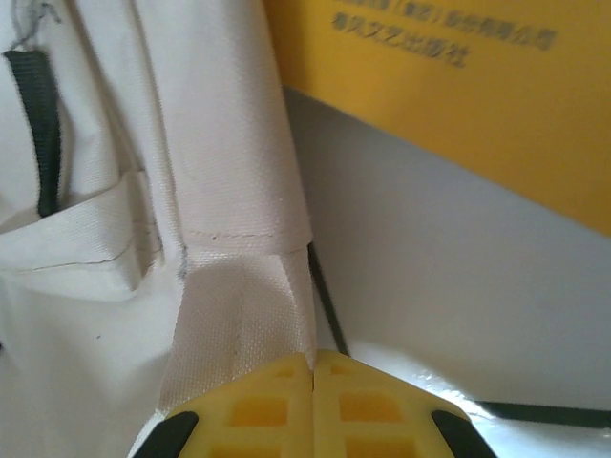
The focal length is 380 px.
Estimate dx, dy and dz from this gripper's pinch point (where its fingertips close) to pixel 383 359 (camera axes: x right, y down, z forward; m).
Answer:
(0.019, -0.001, 0.006)

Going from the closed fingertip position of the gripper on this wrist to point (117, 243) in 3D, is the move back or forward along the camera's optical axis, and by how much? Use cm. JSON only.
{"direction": "forward", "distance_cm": 2.3}

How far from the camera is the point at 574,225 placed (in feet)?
0.217

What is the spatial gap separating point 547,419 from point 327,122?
0.081 m

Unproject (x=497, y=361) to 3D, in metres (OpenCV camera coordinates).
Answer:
(0.041, 0.028, 0.080)

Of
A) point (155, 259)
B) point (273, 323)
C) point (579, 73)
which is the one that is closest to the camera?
point (579, 73)

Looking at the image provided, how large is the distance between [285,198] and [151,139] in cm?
4.8

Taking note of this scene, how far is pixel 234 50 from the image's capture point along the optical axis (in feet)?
0.239

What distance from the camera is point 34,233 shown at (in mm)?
127

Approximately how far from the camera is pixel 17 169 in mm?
137

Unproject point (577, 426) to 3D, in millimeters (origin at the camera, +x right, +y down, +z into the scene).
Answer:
(54, 38, 74)

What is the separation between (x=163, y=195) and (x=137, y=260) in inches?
1.15

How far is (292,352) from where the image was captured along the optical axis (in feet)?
0.294

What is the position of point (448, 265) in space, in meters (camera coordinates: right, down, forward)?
(0.031, 0.007, 0.082)

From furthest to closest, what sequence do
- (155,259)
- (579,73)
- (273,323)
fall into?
(155,259) > (273,323) > (579,73)

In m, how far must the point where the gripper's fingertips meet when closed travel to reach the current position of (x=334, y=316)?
0.018

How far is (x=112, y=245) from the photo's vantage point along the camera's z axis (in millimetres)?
116

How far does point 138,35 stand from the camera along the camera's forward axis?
9.4 cm

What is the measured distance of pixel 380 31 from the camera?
64 mm

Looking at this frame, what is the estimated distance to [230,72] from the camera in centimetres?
7.5

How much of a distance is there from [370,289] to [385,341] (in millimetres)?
14

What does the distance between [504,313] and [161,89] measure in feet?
0.304

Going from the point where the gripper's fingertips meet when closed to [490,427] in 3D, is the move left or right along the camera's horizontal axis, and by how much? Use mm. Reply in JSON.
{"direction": "right", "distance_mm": 40}

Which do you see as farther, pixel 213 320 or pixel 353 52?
pixel 213 320

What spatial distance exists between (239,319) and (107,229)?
53mm

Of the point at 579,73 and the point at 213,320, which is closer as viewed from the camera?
the point at 579,73

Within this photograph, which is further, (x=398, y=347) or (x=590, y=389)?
(x=398, y=347)
